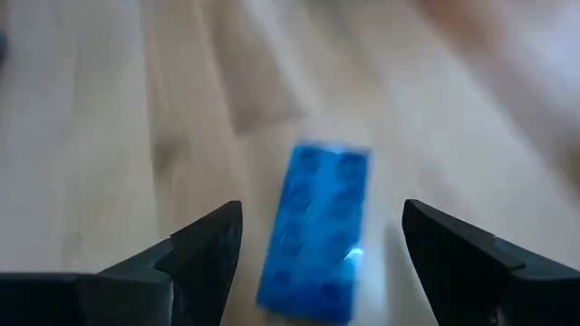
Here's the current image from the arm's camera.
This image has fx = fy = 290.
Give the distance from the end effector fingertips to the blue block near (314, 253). 1.5 cm
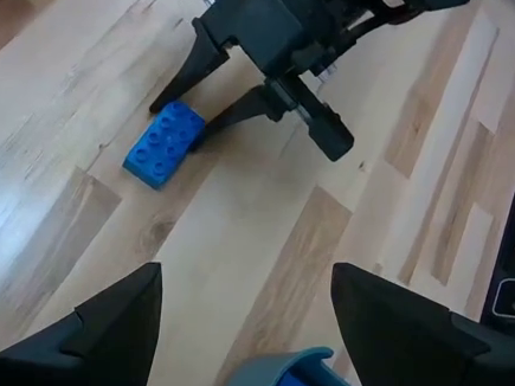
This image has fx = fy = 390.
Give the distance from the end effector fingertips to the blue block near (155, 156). 19.0 cm
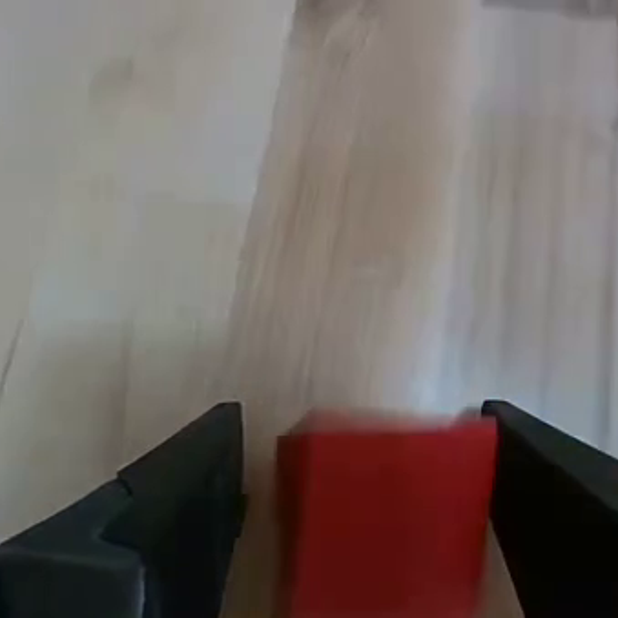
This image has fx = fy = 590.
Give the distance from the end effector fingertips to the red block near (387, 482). 2.2 cm
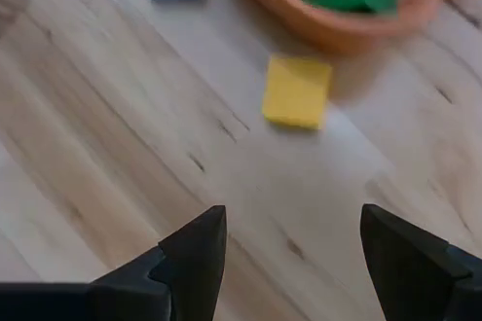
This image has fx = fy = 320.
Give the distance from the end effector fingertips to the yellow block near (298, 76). 8.5 cm
